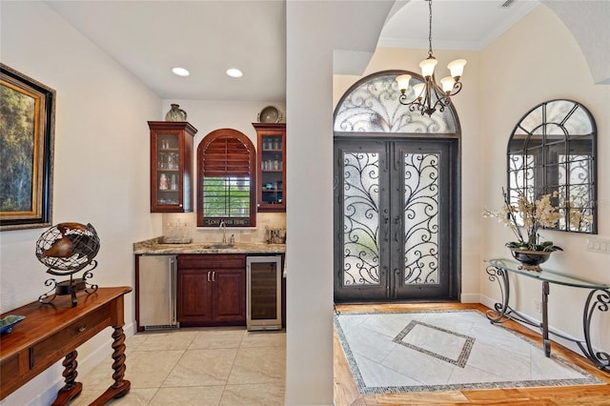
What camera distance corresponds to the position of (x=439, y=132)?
375 centimetres

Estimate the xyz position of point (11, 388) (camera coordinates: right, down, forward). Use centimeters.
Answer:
(-135, 85, 122)

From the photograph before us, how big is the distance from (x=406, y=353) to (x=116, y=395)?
2419mm

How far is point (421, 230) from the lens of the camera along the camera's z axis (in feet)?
12.6

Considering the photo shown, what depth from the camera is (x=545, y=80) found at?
2799mm

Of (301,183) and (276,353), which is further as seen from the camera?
(276,353)

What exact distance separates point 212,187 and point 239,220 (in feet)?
2.00

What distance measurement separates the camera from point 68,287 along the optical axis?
1.74 meters

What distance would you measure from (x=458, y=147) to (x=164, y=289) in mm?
4212

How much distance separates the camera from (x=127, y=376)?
224cm

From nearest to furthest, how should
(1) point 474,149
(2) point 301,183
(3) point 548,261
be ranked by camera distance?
(2) point 301,183 → (3) point 548,261 → (1) point 474,149

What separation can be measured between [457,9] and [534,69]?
109cm

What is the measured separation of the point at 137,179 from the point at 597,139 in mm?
4644

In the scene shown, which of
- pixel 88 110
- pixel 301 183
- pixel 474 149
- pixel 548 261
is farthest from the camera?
pixel 474 149

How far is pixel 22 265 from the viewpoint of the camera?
1.77 m

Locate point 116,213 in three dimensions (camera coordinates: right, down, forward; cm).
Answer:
(-194, 11, 272)

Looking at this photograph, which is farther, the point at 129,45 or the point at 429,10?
the point at 429,10

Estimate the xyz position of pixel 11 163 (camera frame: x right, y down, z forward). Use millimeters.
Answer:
(-1855, -250, 1673)

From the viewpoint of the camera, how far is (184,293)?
10.1ft

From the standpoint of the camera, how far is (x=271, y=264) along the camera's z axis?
3100mm

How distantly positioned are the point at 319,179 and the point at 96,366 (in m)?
2.66

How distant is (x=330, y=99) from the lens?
5.54 feet

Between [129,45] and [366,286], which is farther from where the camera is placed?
[366,286]
